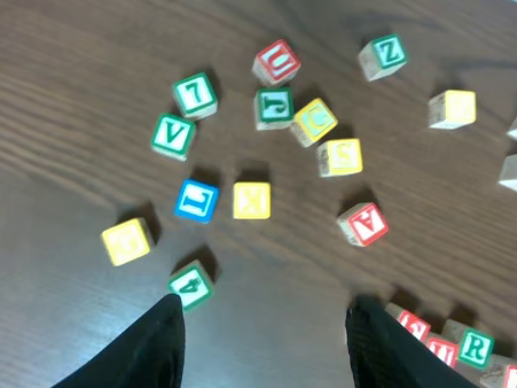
Prompt: Working up from the photo's lower edge, would the pale-yellow-topped cube at [251, 208] be met sooner than the pale yellow cube at [452, 107]?
Response: yes

Prompt: If a robot wrongly reported which side of the pale-yellow-topped cube at [251, 208] the pale yellow cube at [452, 107] is on, what did it report, right or left?
Response: left

Prompt: To get the pale yellow cube at [452, 107] more centred, should the arm rotate the camera a bit left?
Response: no

Prompt: If a loop walks image rows from top to bottom, which of the pale yellow cube at [452, 107] or the pale-yellow-topped cube at [251, 208] does it hit last?
Response: the pale-yellow-topped cube

